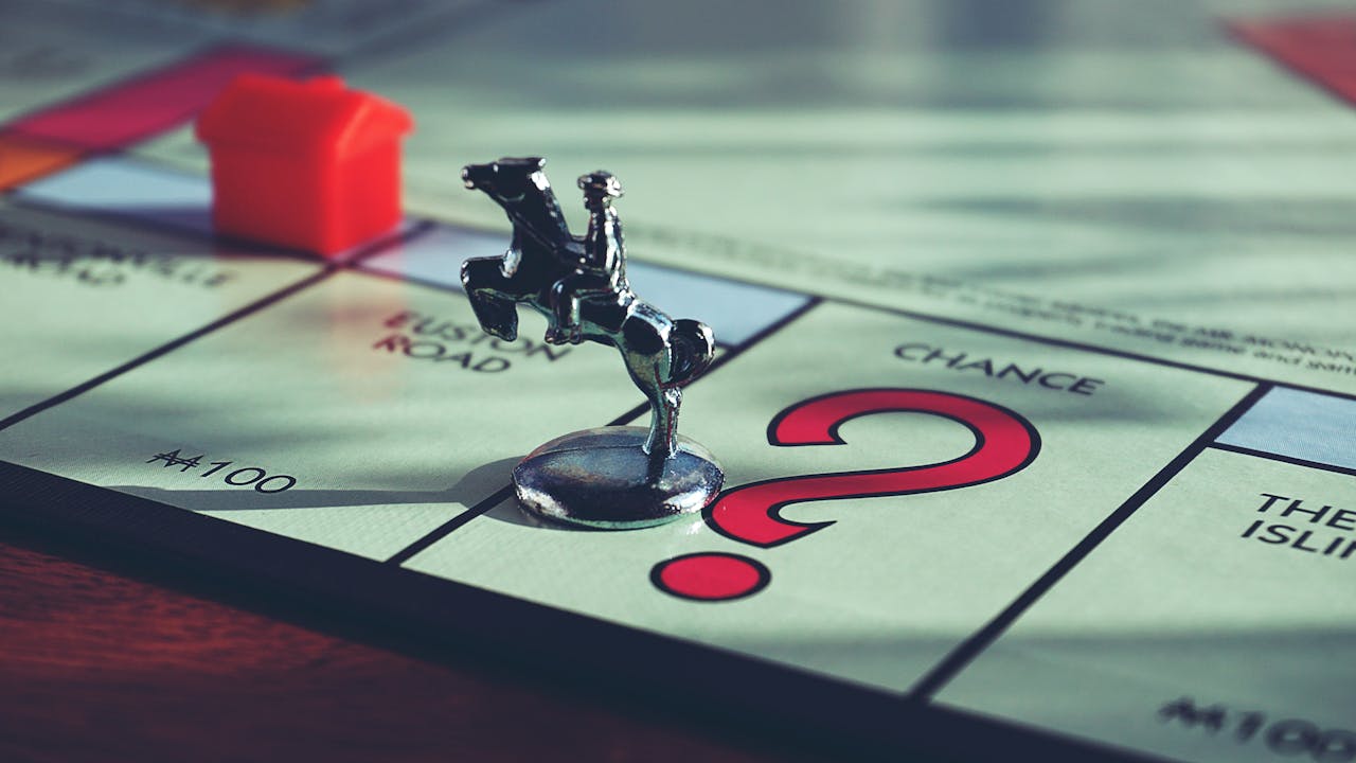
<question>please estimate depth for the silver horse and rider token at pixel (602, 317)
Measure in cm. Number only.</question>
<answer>22.3</answer>
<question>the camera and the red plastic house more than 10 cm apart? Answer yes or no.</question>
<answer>Yes.</answer>
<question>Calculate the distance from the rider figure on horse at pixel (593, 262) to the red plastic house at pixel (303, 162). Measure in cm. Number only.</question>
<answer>6.6</answer>
